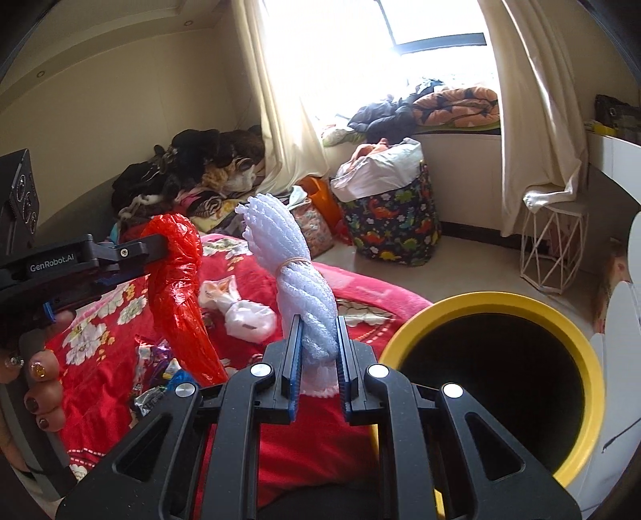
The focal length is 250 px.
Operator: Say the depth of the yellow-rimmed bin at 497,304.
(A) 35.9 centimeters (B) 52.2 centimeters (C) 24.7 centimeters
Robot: C
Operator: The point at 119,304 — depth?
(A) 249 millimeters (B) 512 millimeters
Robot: B
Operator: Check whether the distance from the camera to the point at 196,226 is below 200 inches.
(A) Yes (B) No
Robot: A
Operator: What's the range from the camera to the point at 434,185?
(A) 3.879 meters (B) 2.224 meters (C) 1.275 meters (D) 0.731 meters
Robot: C
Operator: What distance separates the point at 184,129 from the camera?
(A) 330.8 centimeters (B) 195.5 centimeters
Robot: B
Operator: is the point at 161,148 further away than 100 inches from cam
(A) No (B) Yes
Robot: A
